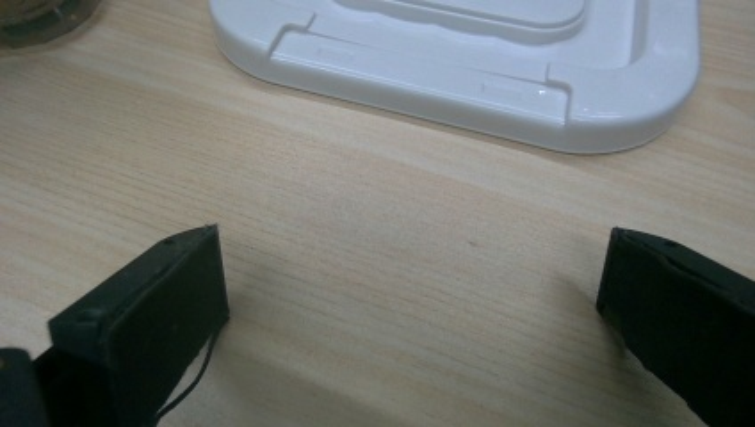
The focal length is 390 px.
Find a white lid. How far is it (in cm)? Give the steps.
Location: (463, 66)
Endpoints: (257, 77), (697, 77)
Size in the image = 697 - 257 = 440 px
True size ≈ 13.8 cm
Distance from the camera = focal length * true size / size in the image = 390 * 13.8 / 440 = 12.2 cm
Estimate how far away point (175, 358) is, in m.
0.066
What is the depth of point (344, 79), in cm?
12.1
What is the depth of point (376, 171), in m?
0.115
